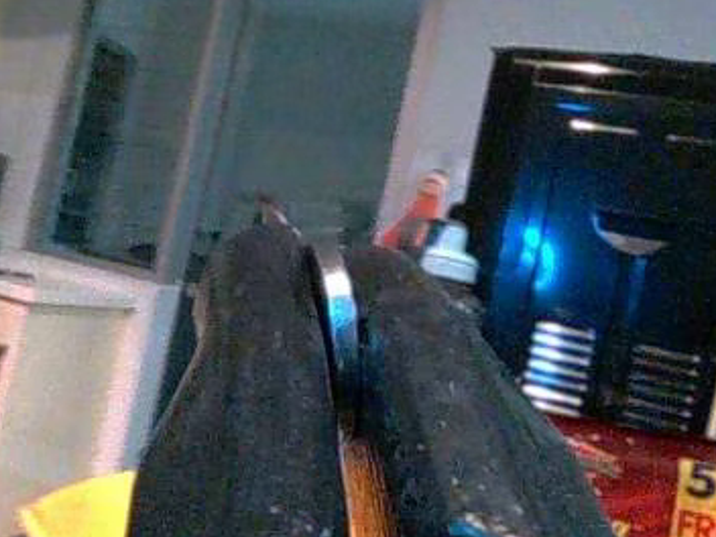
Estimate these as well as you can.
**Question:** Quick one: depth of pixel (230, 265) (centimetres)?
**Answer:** Roughly 8cm.

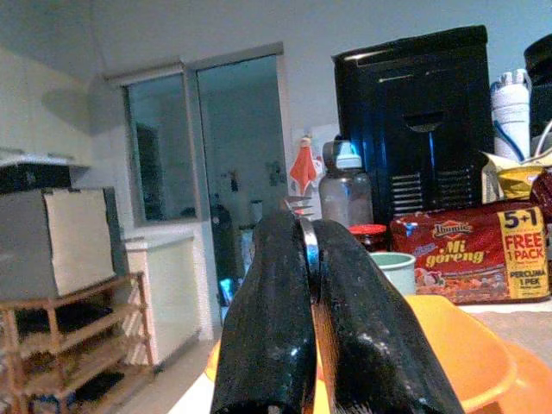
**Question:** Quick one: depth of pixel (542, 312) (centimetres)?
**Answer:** Roughly 38cm.

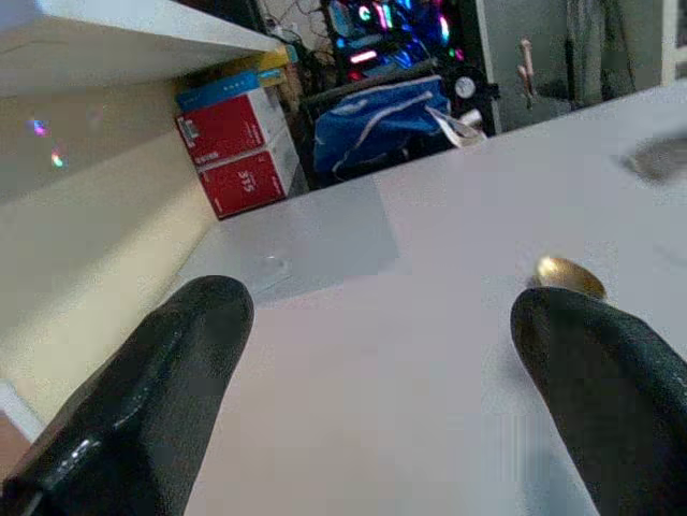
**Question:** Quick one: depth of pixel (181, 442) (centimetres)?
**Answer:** Roughly 7cm.

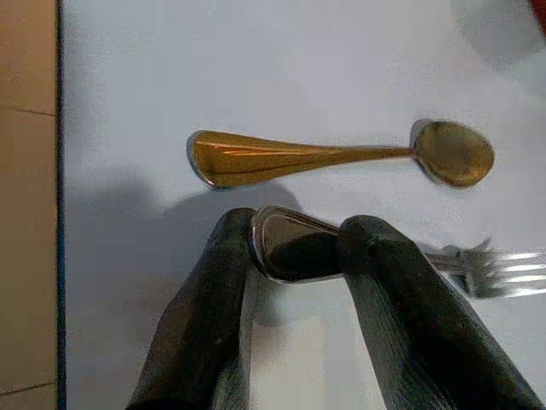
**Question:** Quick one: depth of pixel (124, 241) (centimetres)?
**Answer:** Roughly 9cm.

